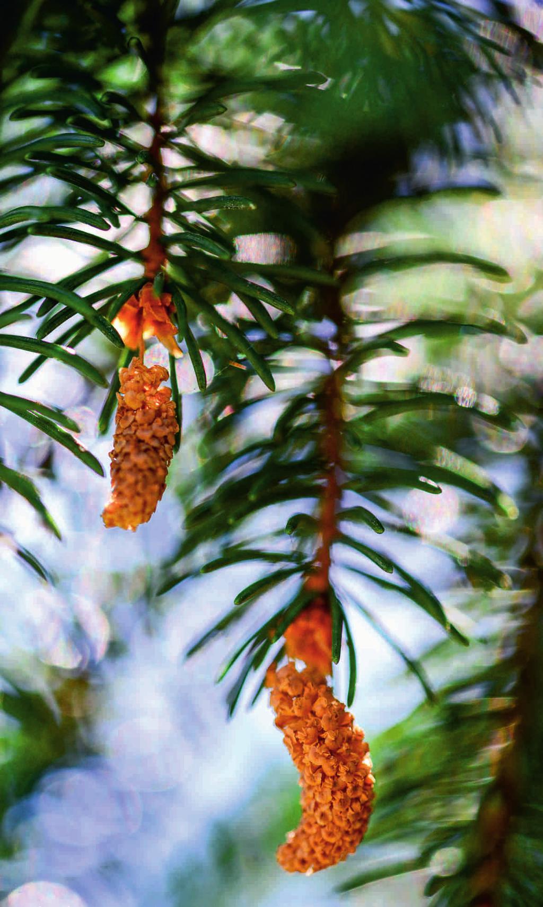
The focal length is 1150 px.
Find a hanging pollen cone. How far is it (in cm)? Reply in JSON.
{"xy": [320, 747], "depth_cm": 13.7}
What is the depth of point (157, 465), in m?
0.131
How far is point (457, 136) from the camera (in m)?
0.157
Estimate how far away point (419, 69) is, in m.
0.150
